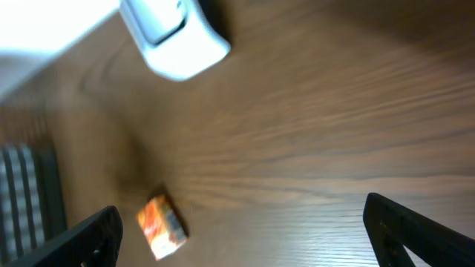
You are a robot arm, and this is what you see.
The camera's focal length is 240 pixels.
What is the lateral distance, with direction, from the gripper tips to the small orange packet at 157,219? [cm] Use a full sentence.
To be in line with the small orange packet at 157,219, the fingertips should slide 11.0 cm to the left.
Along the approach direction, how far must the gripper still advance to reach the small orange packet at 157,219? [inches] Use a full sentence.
Looking down the gripper's axis, the fingertips are behind the small orange packet at 157,219 by 7.2 in.
